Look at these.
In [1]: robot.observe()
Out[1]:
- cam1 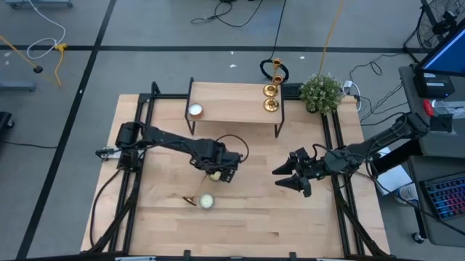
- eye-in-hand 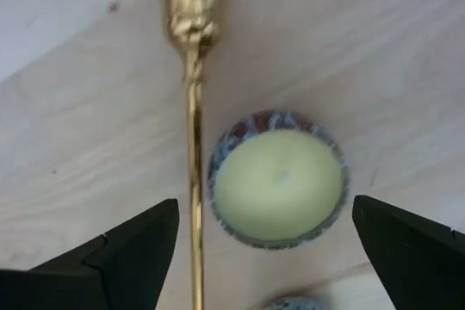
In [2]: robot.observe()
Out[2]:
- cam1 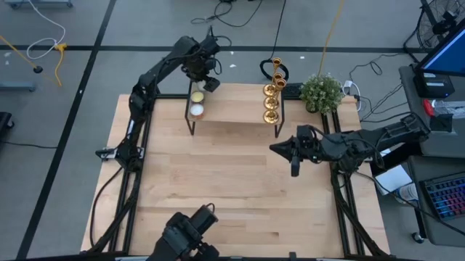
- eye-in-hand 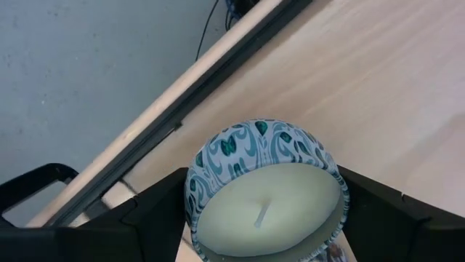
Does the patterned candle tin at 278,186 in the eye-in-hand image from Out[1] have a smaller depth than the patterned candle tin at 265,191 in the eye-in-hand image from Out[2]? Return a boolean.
False
